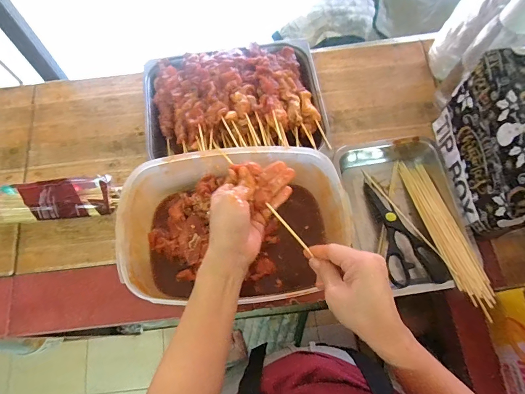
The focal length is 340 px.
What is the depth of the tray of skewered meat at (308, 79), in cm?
61.7
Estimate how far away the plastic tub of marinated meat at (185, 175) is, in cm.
52.3
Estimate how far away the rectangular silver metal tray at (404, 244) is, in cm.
57.3
